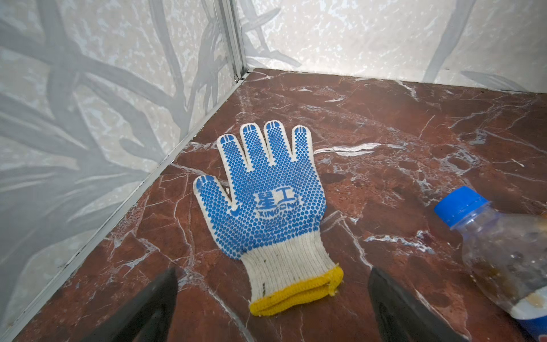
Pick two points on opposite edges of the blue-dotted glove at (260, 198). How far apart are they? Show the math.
Actual size ≈ 21.7 cm
Endpoints: (243, 125), (286, 308)
Apparent size = √((286 − 243)² + (308 − 125)²) = 188 px
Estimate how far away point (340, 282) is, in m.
0.151
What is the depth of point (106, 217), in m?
0.269
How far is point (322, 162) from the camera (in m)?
0.237
